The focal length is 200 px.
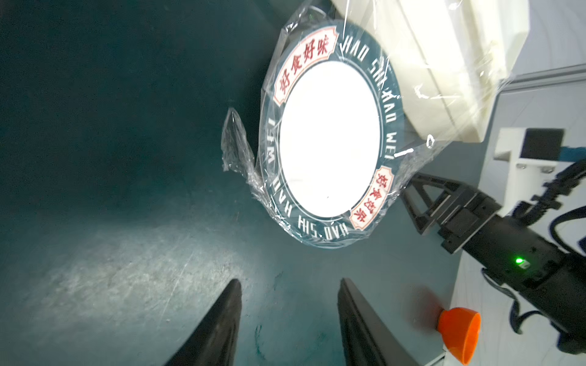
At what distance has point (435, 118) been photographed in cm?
25.9

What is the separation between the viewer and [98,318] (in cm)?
12.5

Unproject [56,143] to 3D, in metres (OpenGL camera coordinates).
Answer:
(-0.122, 0.017, -0.106)

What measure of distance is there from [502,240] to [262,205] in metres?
0.234

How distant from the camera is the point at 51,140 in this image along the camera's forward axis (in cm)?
10.5

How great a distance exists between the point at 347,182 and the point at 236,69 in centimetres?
14.8

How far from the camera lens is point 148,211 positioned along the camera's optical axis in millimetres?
132

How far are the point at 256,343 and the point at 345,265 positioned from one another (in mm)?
125

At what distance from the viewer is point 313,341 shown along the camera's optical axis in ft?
0.773

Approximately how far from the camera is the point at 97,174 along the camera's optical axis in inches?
4.57

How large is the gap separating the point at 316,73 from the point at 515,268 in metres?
0.252

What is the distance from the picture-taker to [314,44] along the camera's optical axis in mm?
163

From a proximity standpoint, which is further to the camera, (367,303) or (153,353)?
(153,353)

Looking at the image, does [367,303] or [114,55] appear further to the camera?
[114,55]

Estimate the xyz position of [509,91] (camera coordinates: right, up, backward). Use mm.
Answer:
(617, 230, -576)

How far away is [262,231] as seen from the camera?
0.591ft
